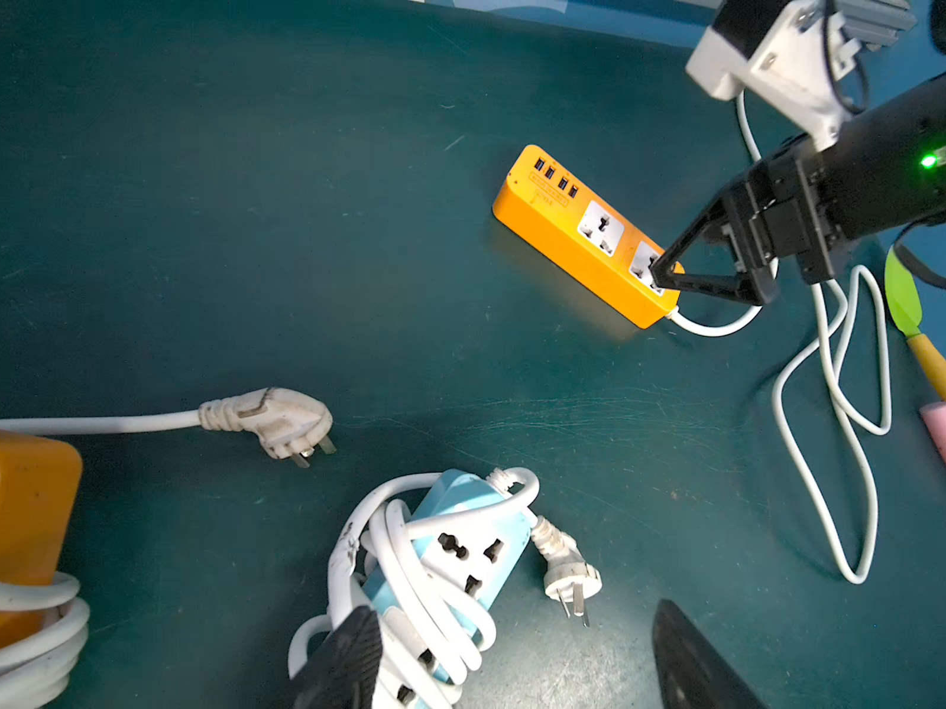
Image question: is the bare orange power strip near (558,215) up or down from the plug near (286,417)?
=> up
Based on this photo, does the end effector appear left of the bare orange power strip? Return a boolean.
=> true
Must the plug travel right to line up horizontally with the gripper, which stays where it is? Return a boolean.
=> true
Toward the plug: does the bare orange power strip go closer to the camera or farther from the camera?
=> closer
